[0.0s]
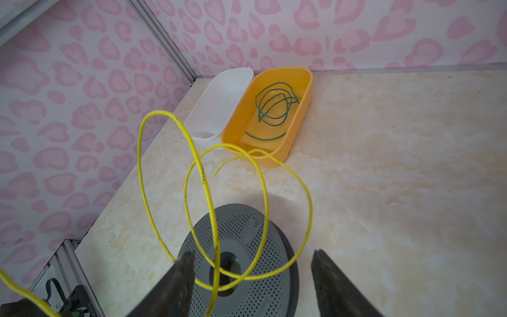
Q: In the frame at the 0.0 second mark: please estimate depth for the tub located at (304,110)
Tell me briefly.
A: Looks like 0.400 metres.
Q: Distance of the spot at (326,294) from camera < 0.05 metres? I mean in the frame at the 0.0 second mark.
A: no
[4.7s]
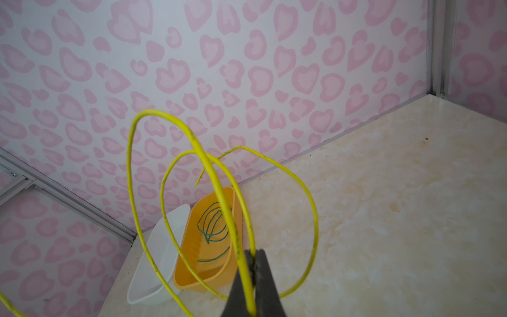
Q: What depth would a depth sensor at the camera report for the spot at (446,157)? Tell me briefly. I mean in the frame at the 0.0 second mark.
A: I'd say 0.280 metres.
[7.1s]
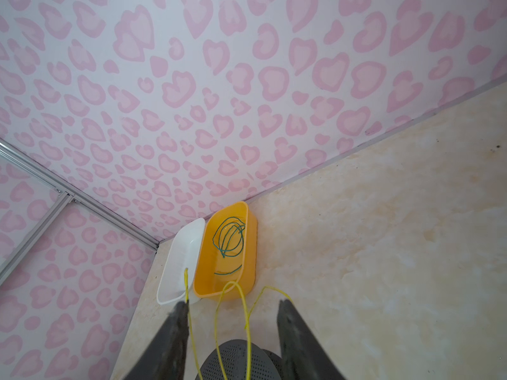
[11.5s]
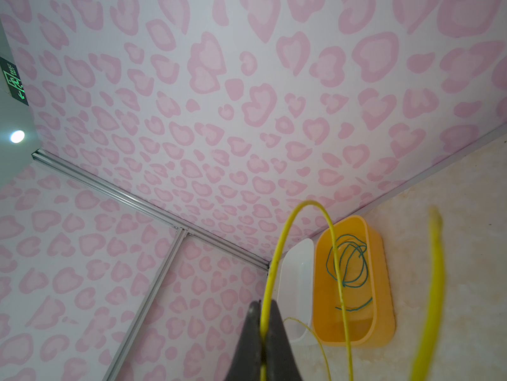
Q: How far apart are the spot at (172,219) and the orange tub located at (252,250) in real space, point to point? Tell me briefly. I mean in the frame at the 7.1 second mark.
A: Roughly 0.462 metres.
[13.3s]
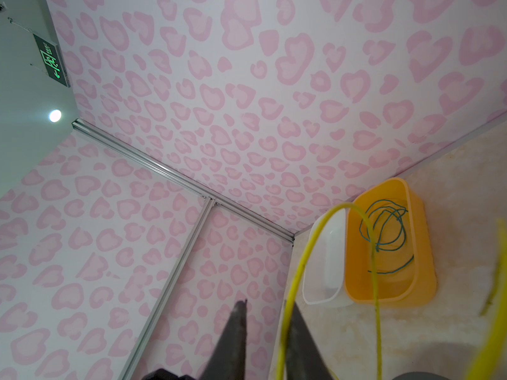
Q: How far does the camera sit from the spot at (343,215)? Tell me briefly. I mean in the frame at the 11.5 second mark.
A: Close to 0.633 metres.
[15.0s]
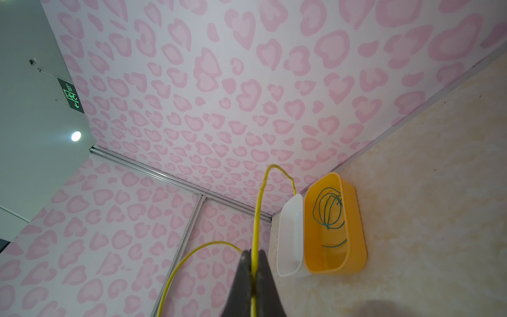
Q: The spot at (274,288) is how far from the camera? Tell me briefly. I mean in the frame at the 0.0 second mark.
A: About 0.231 metres from the camera.
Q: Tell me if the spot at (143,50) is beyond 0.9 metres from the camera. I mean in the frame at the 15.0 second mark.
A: no
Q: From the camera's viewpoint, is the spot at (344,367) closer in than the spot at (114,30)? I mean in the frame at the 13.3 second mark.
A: yes
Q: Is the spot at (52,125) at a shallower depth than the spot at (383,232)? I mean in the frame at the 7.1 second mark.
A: no
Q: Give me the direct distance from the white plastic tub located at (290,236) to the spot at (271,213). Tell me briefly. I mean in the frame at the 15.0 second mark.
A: Straight line: 0.321 metres.
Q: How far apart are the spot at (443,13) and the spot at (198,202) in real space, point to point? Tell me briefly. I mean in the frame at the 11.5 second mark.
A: My estimate is 0.737 metres.
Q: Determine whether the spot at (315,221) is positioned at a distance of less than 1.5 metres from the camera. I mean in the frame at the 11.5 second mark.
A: yes
